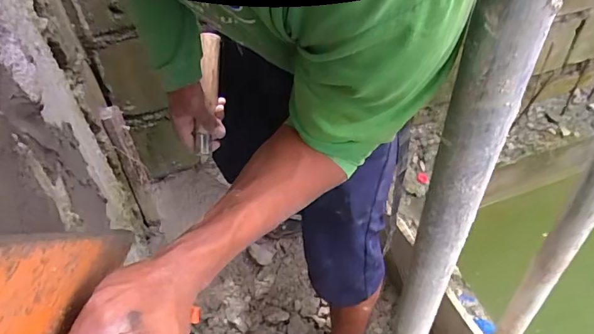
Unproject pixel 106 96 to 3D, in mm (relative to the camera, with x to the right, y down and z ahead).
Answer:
(-467, -172, 1057)

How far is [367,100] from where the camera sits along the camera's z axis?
285mm

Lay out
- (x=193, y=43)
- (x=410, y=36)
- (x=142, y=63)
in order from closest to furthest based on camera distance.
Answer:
(x=410, y=36), (x=193, y=43), (x=142, y=63)

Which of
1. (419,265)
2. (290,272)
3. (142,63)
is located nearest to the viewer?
(419,265)

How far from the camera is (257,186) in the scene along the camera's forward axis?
38.1 centimetres

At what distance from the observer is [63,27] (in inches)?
32.81

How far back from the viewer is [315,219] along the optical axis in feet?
2.129

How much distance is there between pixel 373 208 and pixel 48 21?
648 mm

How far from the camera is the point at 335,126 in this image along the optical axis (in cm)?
34.9

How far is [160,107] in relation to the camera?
1138 millimetres

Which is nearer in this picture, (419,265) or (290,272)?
(419,265)

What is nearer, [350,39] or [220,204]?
[350,39]

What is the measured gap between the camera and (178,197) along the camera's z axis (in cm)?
70.3

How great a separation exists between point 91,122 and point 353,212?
609 mm

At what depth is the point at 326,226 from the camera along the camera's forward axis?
62.1cm

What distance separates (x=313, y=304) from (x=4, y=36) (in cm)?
83.1

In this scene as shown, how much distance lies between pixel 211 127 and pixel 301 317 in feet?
1.967

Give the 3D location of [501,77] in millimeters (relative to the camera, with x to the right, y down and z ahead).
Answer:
(135, -59, 285)

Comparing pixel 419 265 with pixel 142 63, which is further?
pixel 142 63

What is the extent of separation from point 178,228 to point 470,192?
1.558 feet

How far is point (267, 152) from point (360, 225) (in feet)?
0.824

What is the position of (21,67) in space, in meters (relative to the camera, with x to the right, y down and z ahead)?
(-0.373, -0.135, 0.583)

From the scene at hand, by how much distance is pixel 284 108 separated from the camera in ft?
2.224
